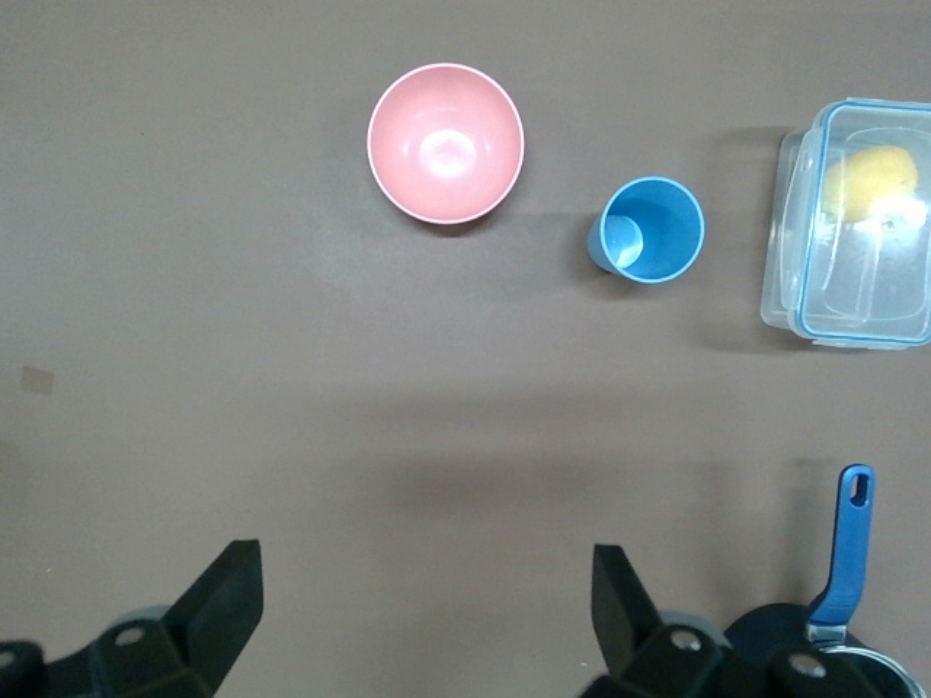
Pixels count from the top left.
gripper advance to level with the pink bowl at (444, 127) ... 38 cm
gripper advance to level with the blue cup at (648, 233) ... 38 cm
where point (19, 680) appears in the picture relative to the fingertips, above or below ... below
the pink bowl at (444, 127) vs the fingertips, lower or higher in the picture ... higher
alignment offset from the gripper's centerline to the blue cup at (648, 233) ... 18 cm right and 13 cm up
